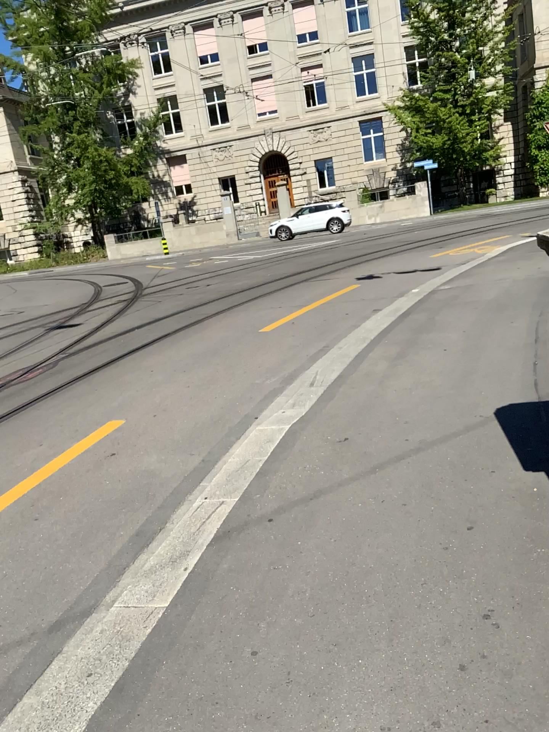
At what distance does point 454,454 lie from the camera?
310cm

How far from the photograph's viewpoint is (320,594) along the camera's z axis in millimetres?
2195

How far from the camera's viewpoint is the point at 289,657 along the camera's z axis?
6.31 ft

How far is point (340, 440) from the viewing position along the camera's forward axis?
3525mm

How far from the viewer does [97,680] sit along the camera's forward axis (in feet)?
6.49

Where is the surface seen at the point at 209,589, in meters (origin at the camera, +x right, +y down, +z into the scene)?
(-0.26, 0.87, 2.35)

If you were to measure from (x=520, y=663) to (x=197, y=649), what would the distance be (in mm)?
1009

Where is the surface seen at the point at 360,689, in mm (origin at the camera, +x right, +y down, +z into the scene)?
(243, 935, 1750)

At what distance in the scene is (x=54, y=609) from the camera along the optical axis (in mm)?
2551

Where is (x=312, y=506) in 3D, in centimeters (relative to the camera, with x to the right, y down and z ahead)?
(17, 66, 283)

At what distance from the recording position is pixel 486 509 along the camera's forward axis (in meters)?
2.53

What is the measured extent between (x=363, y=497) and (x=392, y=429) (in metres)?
0.86

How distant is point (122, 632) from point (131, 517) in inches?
35.9

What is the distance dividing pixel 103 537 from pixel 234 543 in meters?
0.75

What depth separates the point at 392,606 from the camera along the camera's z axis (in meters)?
2.07

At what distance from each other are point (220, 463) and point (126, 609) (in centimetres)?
119

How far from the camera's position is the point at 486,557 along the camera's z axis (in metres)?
2.22
